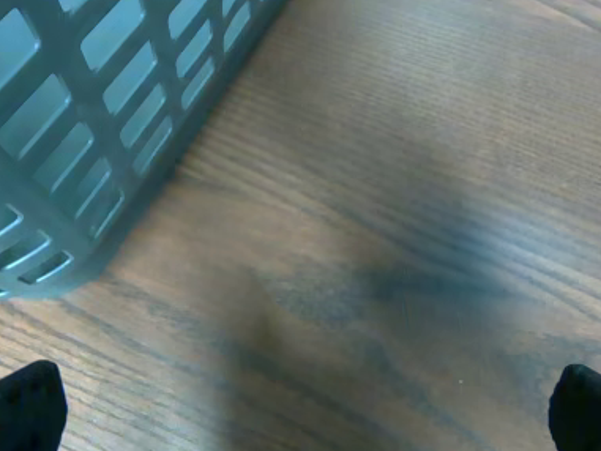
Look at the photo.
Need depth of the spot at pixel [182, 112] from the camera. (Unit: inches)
8.5 inches
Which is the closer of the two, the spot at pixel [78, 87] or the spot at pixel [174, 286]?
The spot at pixel [78, 87]
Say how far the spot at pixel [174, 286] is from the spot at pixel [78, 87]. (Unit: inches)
4.5 inches
